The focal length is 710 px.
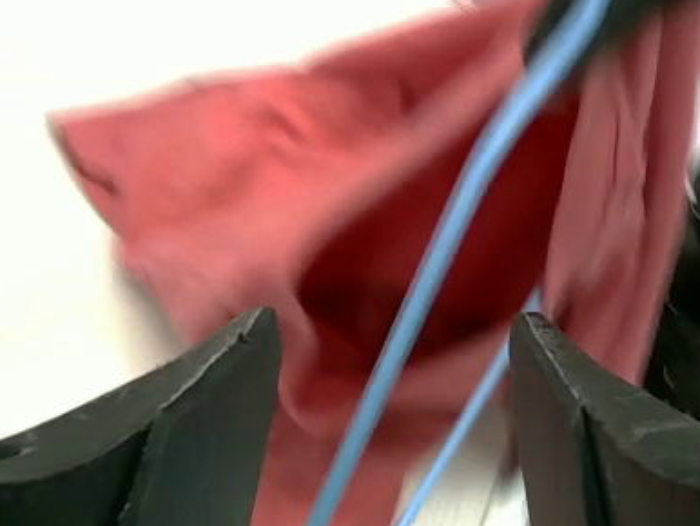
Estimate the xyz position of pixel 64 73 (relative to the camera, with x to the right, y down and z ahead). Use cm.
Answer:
(-19.8, -13.3, 51.2)

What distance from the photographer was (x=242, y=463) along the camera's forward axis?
126 millimetres

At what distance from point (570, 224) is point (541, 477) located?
0.374 ft

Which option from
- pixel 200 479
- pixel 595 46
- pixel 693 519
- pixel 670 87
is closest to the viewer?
pixel 693 519

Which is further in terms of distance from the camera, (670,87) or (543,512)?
(670,87)

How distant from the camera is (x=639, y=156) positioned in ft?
0.666

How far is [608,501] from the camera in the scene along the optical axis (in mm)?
70

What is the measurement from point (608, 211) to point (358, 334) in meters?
0.219

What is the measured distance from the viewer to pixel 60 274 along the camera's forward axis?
42.7 centimetres

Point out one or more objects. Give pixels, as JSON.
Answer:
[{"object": "t-shirt", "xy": [269, 185]}]

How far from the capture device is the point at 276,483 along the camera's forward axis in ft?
1.194

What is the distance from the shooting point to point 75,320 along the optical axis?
414 mm

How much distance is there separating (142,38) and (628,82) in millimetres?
447

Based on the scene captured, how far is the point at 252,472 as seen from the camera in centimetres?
13.3

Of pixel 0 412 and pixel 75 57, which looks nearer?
pixel 0 412

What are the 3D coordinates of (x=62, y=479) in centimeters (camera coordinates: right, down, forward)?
(-2.6, 2.0, 6.8)

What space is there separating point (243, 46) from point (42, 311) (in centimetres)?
26.7

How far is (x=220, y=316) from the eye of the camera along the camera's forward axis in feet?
1.162
